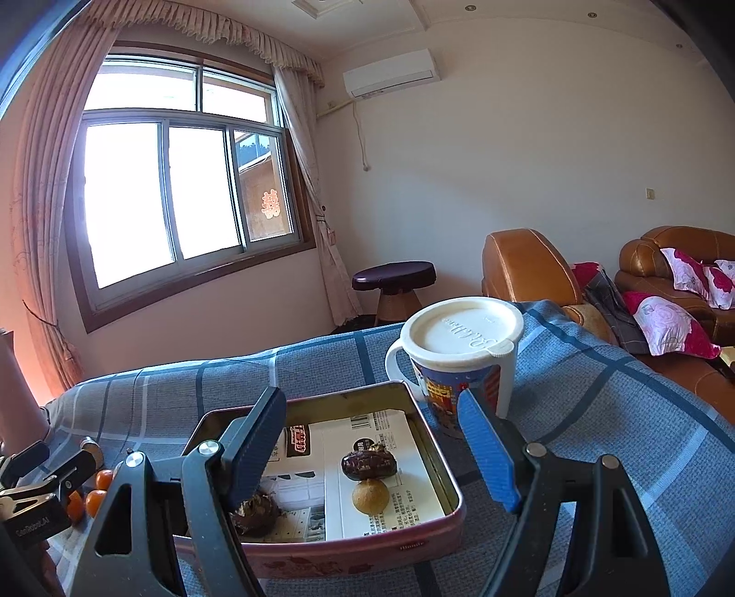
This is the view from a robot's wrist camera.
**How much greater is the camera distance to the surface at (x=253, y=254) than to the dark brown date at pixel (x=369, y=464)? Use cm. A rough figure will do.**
roughly 152 cm

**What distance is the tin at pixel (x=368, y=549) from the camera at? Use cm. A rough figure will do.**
roughly 11 cm

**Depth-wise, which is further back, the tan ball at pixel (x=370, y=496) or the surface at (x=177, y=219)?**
the surface at (x=177, y=219)

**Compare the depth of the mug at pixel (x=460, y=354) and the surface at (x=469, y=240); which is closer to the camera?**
the mug at pixel (x=460, y=354)

